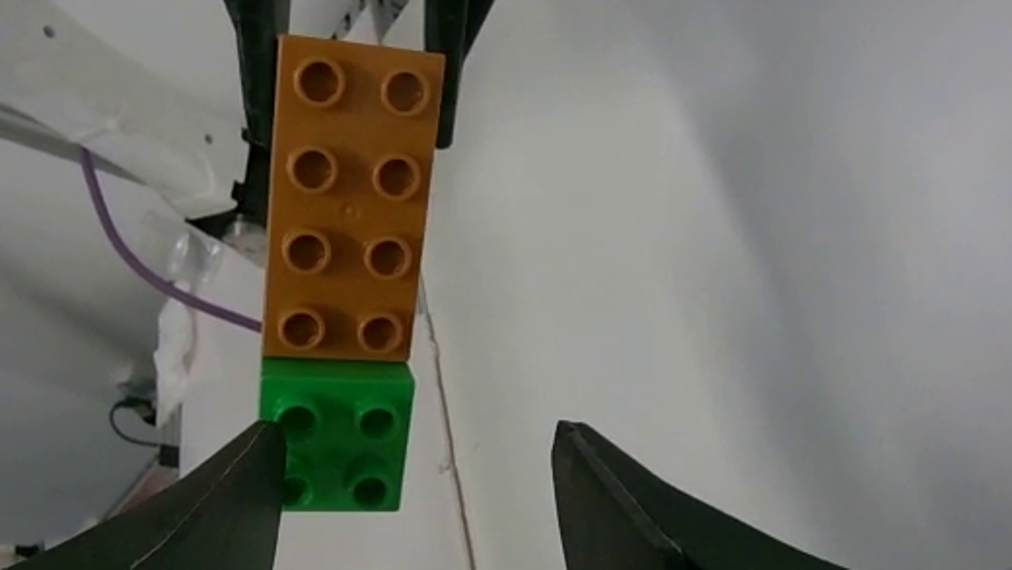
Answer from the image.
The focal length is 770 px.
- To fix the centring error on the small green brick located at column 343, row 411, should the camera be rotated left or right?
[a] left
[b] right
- [a]
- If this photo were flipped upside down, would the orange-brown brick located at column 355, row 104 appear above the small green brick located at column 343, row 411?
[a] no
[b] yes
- [a]
